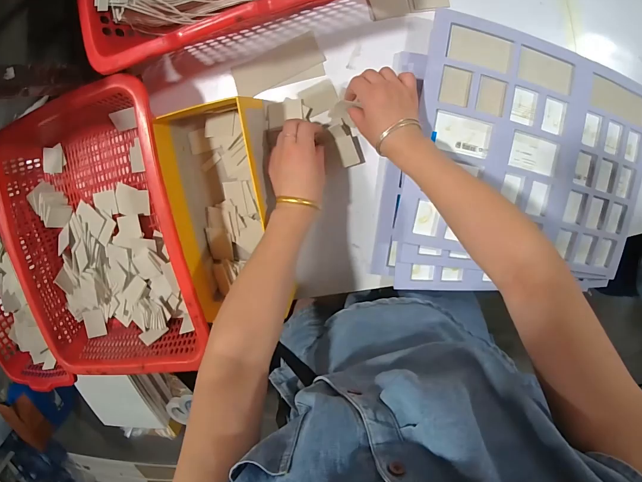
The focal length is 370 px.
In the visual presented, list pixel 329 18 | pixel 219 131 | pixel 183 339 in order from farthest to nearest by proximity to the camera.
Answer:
1. pixel 183 339
2. pixel 219 131
3. pixel 329 18

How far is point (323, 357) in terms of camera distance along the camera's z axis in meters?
0.477

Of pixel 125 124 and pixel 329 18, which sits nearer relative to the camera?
pixel 329 18

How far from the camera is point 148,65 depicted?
1.726 ft

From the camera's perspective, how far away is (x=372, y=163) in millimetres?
538

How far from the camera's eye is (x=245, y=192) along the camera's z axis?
565mm

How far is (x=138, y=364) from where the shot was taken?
54.3 centimetres

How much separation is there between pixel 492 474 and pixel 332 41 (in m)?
0.545

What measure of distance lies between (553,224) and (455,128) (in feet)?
0.735

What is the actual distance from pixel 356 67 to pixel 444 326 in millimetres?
386

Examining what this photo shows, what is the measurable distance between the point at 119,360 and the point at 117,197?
0.288 meters

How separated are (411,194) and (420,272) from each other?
13.3 centimetres

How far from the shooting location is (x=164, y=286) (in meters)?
0.607

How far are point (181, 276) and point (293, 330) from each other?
0.252m

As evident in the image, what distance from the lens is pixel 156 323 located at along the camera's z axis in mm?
611

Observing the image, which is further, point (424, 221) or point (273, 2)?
point (424, 221)

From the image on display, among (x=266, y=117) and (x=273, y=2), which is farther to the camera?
(x=266, y=117)

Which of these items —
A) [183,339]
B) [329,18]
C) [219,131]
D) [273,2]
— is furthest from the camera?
[183,339]

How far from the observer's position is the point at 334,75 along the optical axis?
0.501 meters

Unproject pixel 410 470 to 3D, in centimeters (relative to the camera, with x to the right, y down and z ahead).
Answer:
(6.1, 16.6, 22.0)

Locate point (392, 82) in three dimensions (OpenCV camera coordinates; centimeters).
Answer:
(8.8, -19.8, 42.0)

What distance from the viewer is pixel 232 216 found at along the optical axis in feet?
1.894

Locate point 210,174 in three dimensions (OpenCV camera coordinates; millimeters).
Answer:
(-180, -105, 567)
